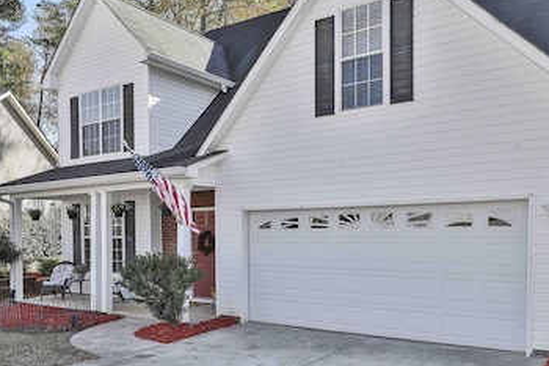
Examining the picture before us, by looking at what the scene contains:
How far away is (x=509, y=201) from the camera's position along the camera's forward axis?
24.3ft

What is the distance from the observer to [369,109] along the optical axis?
28.2ft

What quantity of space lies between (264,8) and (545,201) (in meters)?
18.3

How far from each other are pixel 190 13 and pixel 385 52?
16911 millimetres

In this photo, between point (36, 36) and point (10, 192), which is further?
point (36, 36)

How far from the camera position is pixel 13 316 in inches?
401

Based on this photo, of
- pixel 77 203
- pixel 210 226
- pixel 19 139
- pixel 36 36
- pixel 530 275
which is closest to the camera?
pixel 530 275

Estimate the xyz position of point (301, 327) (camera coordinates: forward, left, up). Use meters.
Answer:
(9.22, -0.50, -2.63)

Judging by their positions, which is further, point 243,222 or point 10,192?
point 10,192

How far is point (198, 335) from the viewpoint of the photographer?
28.8 ft

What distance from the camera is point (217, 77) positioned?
13.1 metres

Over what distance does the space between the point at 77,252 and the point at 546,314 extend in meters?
11.5

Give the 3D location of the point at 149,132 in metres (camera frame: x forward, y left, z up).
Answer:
(11.93, 2.81, 1.10)

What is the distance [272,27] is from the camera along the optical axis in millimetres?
14216

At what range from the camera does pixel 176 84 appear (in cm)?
1256

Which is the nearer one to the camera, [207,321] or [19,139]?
[207,321]

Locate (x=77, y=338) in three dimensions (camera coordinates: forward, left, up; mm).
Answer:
(8775, 3374, -2677)

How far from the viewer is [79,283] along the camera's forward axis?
45.1 ft

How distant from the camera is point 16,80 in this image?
28.6 m

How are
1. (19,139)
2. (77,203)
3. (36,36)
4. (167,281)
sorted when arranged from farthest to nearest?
(36,36)
(19,139)
(77,203)
(167,281)

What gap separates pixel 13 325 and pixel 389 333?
23.6 feet

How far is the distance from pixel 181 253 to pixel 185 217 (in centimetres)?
86

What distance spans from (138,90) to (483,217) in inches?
318
